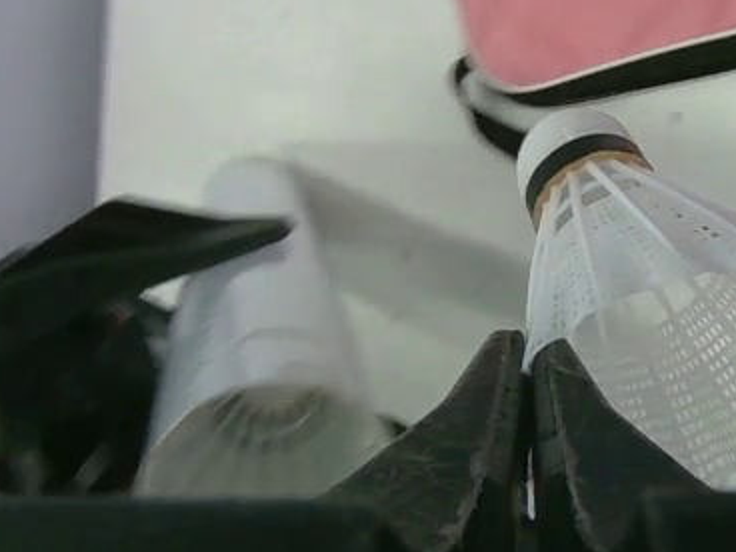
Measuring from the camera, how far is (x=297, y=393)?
0.856ft

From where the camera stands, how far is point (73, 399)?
37.3 centimetres

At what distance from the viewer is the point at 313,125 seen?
59.9 cm

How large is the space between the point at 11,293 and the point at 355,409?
13.8cm

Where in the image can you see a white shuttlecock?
[683, 301]

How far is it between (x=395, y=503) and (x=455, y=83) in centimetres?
43.8

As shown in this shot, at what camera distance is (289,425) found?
0.874 ft

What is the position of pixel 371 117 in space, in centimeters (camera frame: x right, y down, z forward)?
(0.4, -10.1, 55.8)

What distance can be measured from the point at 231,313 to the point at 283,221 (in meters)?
0.077

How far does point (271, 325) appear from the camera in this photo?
11.59 inches

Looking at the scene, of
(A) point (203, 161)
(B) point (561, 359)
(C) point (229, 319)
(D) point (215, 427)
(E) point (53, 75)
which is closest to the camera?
(B) point (561, 359)

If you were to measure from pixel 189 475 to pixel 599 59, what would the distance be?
0.920ft

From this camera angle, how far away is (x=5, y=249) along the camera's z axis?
812 mm

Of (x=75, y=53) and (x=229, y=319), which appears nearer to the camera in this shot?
(x=229, y=319)

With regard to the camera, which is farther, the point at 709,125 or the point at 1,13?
the point at 1,13

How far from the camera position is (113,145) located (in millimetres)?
783

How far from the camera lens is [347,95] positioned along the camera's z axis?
572 mm

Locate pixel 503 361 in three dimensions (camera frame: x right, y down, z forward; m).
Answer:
(0.019, 0.012, 0.122)
